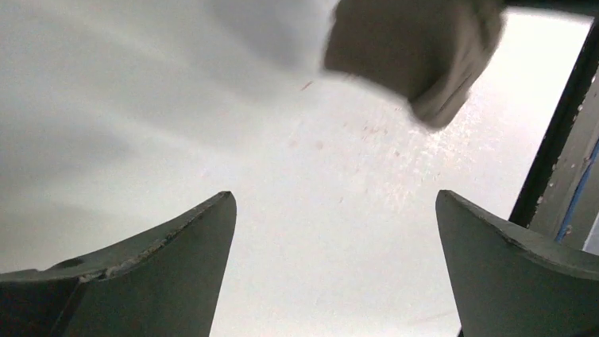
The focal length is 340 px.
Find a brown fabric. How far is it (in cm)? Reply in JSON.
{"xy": [415, 35], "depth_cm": 14.1}
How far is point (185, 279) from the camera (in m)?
0.10
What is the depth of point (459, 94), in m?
0.16
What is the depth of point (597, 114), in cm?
36.5
